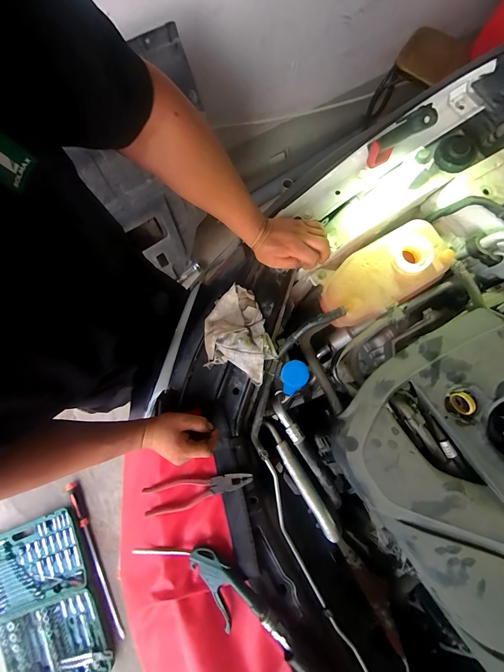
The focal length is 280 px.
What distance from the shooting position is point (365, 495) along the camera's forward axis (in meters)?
0.446

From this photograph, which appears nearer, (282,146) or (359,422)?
(359,422)

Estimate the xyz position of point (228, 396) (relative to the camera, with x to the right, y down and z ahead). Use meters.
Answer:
(-0.044, 0.116, 0.532)

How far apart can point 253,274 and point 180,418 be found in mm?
290

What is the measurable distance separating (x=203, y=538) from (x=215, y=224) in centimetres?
142.1

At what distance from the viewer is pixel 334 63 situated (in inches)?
50.03

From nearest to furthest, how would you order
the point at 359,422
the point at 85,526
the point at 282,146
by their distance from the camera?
the point at 359,422
the point at 85,526
the point at 282,146

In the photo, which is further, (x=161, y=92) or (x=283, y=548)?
(x=283, y=548)

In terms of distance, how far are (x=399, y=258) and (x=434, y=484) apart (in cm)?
35.9

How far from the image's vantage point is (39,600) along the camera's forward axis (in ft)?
3.845

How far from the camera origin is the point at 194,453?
449 millimetres

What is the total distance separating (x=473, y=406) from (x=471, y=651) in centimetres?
36.7

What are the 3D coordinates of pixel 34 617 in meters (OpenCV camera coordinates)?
(-0.911, 1.181, 1.168)

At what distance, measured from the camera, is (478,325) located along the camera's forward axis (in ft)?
1.412

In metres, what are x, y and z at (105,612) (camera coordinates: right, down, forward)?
(-0.585, 1.103, 1.113)

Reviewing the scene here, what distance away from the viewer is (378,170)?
527 mm

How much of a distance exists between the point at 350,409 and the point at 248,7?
130.7cm

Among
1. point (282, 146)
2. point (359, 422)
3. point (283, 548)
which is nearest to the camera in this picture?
point (359, 422)

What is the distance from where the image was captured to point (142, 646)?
0.518 meters

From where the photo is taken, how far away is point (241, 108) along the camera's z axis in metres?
1.214

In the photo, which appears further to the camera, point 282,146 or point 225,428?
point 282,146

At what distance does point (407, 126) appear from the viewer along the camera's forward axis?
397 millimetres

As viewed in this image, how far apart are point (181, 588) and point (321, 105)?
1904 millimetres
